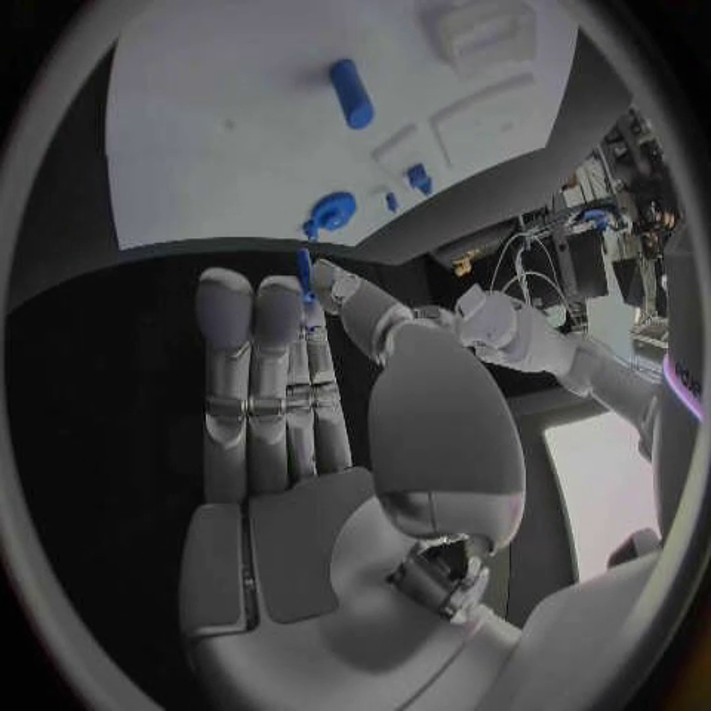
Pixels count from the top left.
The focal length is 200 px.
Range to pixel (385, 160)? I need it in cm. Digits only.
18
Give me the range from the camera to pixel (264, 242). I need it in cm. Digits only.
26
Given pixel (391, 138) and pixel (277, 144), return the one closer to the camera.
pixel (277, 144)
